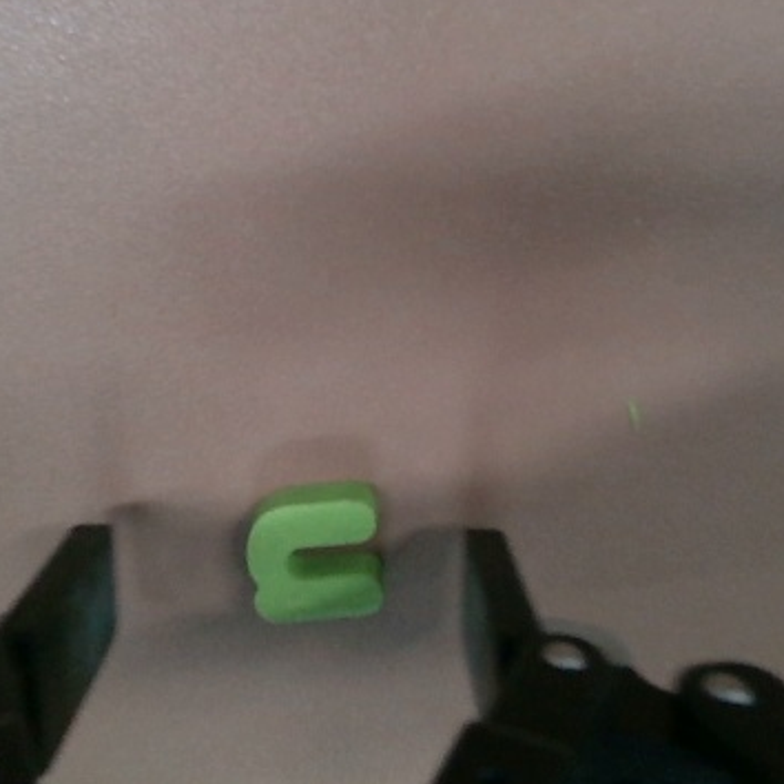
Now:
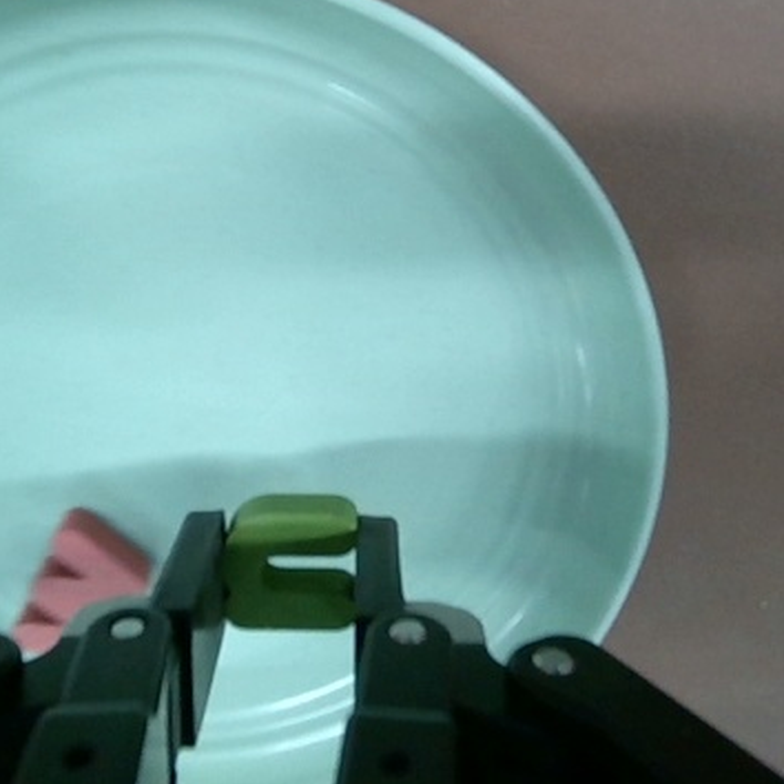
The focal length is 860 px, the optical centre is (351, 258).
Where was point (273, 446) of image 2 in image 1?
out of view
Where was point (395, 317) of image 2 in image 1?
out of view
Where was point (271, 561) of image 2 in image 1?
moved
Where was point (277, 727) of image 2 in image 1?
out of view
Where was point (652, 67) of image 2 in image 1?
out of view
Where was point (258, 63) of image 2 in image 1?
out of view
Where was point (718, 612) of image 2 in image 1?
out of view
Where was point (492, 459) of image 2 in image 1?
out of view
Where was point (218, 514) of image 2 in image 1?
on the gripper
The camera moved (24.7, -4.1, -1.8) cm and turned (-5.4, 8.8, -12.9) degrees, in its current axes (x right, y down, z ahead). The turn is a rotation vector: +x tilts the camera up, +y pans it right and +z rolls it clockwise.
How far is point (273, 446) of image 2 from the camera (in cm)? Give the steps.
Match in image 1: out of view, so can't triangulate
Estimated depth: about 19.0 cm
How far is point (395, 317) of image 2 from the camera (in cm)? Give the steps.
Match in image 1: out of view, so can't triangulate
Estimated depth: about 18.2 cm
